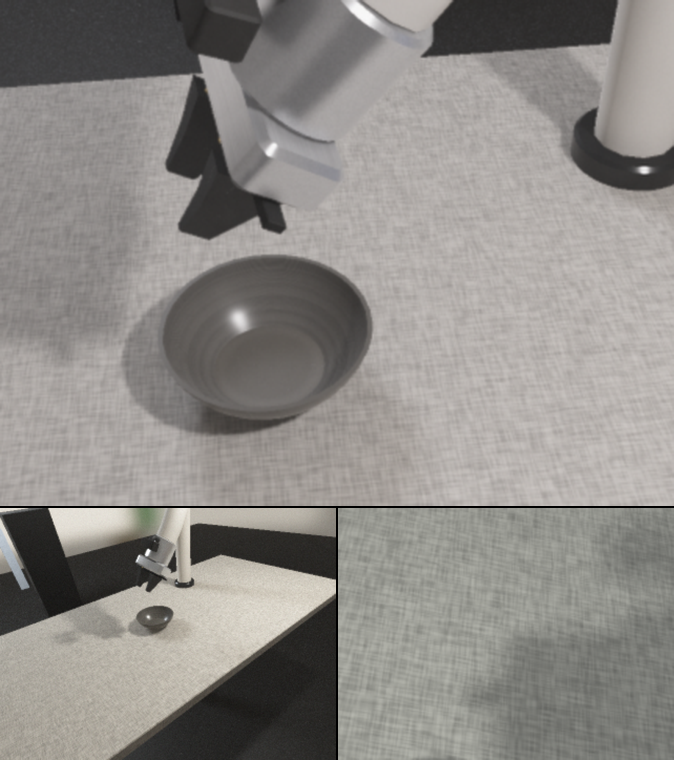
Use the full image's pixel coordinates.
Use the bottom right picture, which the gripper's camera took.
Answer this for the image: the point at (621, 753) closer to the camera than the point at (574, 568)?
yes
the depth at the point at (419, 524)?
around 331 millimetres
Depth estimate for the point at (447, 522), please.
around 339 millimetres
